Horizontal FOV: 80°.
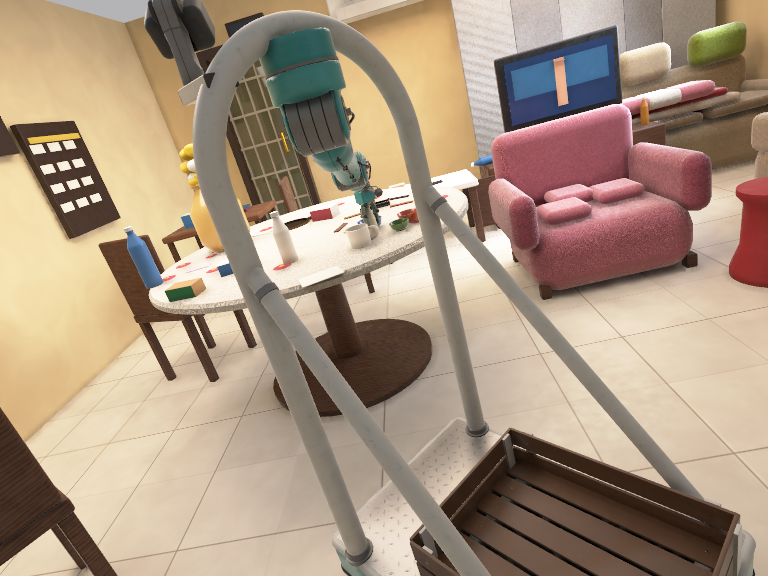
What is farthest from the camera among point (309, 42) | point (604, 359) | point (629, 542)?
point (604, 359)

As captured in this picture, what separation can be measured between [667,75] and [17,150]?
5.330 meters

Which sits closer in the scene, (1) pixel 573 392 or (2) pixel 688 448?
(2) pixel 688 448

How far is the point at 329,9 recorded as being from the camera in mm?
4429

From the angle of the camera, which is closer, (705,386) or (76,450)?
(705,386)

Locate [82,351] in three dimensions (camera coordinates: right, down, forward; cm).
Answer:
(-214.6, 45.2, 326.5)

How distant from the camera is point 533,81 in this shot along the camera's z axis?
12.283 ft

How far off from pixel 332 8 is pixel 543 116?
229.8cm

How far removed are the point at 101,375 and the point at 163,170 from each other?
2467 mm

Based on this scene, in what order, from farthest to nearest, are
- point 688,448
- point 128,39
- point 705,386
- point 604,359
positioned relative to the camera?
point 128,39
point 604,359
point 705,386
point 688,448

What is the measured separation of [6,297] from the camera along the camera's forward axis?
2788 mm

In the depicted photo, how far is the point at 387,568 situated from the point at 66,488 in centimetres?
186.4

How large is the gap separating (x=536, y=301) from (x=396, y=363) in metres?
0.933

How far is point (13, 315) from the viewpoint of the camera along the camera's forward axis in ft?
9.207

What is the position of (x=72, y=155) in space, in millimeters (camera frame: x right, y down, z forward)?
(-2392, -1018, 3522)

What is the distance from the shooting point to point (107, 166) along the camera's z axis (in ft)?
13.128

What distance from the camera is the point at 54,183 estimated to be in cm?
328.2

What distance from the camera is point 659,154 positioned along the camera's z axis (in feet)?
8.621

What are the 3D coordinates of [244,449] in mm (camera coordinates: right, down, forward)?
(-636, 737, 2092)

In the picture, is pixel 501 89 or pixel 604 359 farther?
pixel 501 89

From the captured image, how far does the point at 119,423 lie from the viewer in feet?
8.575

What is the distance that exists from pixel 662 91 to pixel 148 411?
4520 mm

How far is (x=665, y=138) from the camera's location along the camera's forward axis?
12.239 ft
